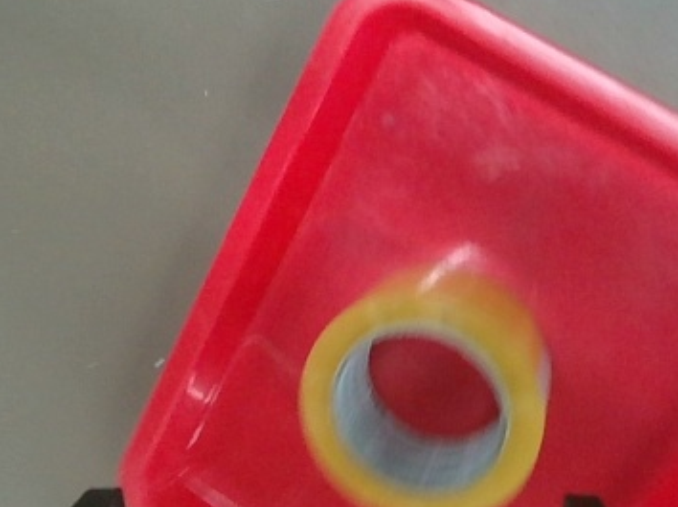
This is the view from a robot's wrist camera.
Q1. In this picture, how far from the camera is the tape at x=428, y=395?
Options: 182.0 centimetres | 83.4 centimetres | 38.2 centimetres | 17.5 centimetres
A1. 38.2 centimetres

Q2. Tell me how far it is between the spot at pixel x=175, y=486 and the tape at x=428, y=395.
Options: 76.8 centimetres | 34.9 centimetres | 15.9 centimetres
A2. 15.9 centimetres

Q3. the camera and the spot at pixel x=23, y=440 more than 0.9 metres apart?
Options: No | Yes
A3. No

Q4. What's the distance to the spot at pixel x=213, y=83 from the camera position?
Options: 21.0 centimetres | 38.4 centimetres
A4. 38.4 centimetres

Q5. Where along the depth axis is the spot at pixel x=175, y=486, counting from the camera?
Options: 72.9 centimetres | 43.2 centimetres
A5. 43.2 centimetres

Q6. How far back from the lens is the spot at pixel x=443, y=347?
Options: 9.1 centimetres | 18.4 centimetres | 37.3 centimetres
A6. 37.3 centimetres

